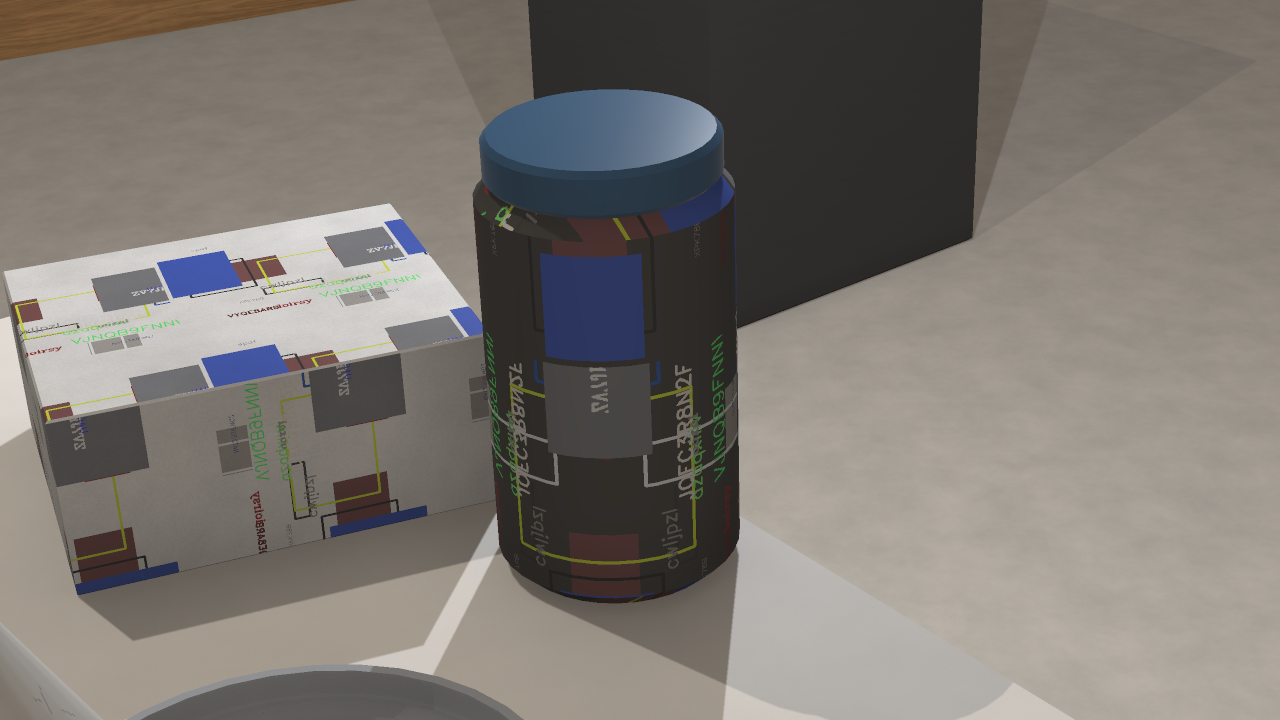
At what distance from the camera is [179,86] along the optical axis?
3.147m

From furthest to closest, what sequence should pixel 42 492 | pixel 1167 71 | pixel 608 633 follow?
pixel 1167 71 > pixel 42 492 > pixel 608 633

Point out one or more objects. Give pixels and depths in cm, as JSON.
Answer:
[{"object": "box", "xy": [249, 392], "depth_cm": 66.1}]

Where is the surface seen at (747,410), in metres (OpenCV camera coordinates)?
(0.113, 0.053, 2.147)

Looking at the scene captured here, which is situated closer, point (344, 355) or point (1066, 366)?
point (344, 355)

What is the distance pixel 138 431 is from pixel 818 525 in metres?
1.334

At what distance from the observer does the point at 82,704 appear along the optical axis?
0.365m

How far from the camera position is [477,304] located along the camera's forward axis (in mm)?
2404

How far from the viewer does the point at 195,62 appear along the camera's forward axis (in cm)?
324.9

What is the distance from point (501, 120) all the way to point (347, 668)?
0.574ft

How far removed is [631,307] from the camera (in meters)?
0.601

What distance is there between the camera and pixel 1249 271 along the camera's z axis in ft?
7.917

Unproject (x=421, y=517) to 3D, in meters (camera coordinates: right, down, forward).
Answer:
(-0.076, 0.055, 0.706)

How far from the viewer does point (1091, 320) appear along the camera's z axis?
231.0cm

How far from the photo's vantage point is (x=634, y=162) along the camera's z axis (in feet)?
1.940

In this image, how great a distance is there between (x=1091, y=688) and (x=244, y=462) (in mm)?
1166

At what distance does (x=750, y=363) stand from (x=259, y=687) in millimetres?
1697

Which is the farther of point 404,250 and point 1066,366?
point 1066,366
